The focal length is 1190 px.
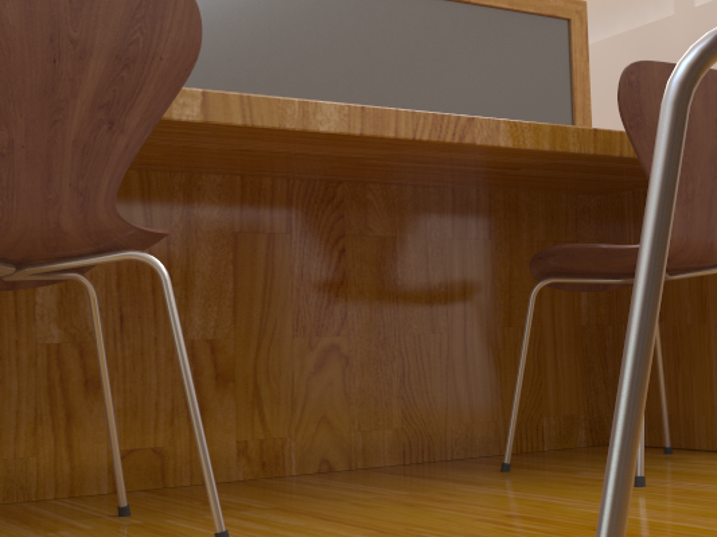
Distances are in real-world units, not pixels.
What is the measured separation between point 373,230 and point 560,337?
51 cm

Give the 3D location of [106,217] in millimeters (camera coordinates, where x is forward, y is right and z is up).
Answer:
(1459, -299, 61)

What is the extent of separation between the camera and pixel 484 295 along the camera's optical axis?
97.9 inches

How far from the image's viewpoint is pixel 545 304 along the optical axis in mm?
2565

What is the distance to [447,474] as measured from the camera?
2.15 m

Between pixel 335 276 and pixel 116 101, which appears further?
pixel 335 276

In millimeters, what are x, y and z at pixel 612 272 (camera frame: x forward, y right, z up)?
(2119, 458, -7)

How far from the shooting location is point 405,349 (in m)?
2.38

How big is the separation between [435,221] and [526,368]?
0.38 metres

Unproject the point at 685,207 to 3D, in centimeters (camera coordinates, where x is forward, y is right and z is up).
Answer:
(197, 55, 10)

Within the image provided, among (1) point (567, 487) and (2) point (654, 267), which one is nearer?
(2) point (654, 267)

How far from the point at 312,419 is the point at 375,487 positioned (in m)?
0.32

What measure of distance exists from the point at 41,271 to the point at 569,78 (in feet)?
5.10

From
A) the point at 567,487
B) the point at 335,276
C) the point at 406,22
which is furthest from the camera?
the point at 406,22

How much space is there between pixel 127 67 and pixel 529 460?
124cm

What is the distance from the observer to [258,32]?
233 cm

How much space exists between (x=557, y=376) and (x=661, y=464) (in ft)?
1.48

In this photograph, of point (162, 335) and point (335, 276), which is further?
point (335, 276)

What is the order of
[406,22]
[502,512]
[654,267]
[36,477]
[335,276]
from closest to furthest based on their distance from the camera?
[654,267]
[502,512]
[36,477]
[335,276]
[406,22]

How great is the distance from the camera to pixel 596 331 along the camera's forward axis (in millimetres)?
2629

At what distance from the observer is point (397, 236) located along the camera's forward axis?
239 centimetres

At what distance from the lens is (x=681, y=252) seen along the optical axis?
198 cm

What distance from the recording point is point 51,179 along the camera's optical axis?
4.67ft
